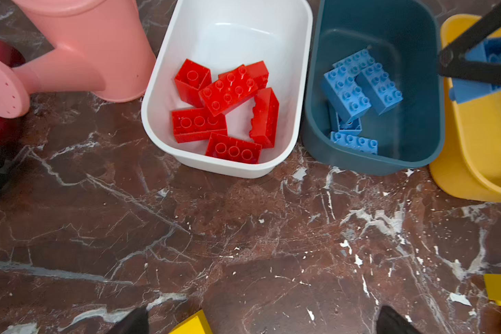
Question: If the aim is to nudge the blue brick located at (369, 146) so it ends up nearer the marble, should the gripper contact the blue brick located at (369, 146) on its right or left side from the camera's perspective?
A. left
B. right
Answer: B.

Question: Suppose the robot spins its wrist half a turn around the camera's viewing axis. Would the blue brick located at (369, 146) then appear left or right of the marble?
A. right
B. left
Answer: B.

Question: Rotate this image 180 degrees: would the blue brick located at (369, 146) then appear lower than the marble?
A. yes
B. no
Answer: A.

